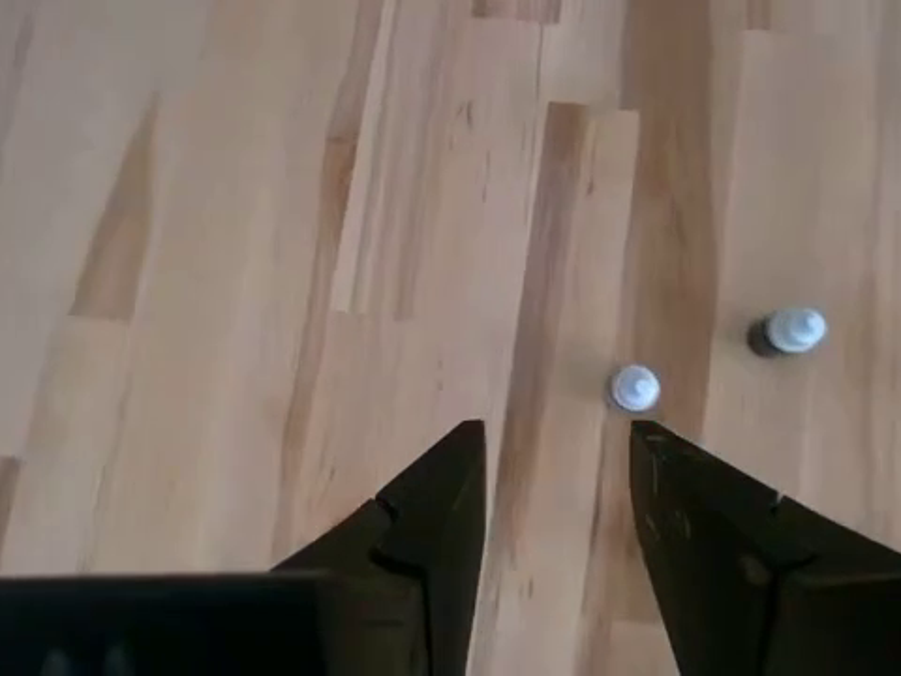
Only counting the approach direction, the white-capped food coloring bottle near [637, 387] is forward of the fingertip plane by 11.6 cm.
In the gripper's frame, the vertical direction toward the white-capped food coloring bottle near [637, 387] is down.
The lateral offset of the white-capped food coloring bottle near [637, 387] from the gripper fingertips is 4.0 cm to the right.
